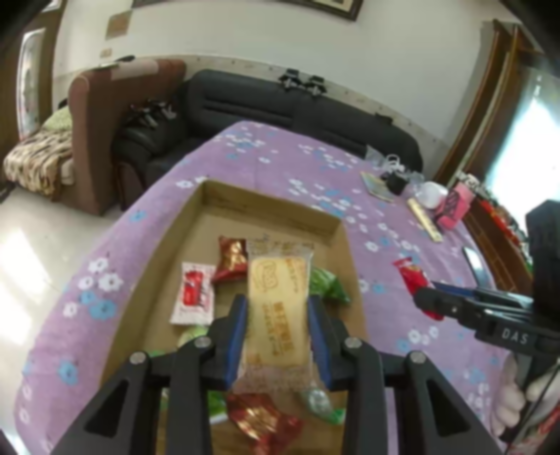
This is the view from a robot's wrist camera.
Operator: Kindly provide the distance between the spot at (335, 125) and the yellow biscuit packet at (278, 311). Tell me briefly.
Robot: Roughly 148.2 centimeters in a straight line.
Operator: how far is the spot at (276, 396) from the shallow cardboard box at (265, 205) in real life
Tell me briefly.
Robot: ~23.1 centimeters
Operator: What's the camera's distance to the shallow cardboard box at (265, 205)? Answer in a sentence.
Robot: The depth is 29.9 centimeters.
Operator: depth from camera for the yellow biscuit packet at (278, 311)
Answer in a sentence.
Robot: I'd say 11.3 centimeters.
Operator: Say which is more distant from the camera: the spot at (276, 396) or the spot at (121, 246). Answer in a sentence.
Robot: The farther one is the spot at (121, 246).
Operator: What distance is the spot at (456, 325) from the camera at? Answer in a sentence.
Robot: It's 26.3 centimeters away.
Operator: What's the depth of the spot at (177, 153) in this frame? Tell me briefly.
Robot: Looks like 111.0 centimeters.
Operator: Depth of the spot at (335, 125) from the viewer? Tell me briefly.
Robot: Somewhere near 134.2 centimeters.
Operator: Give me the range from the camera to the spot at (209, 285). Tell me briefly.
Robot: 19.5 centimeters, roughly.
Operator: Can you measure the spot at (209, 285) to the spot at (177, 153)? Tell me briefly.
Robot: Straight line: 115.6 centimeters.
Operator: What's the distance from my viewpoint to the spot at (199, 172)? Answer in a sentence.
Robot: That's 34.5 centimeters.
